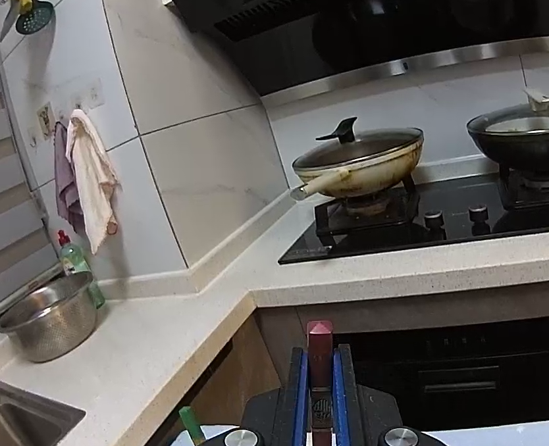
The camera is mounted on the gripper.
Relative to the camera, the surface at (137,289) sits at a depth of 93.5 cm.
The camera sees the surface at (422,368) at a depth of 71.7 cm.
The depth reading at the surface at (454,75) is 100.0 cm.
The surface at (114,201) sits 87.4 cm from the camera.
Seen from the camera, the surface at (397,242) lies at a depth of 77.0 cm.
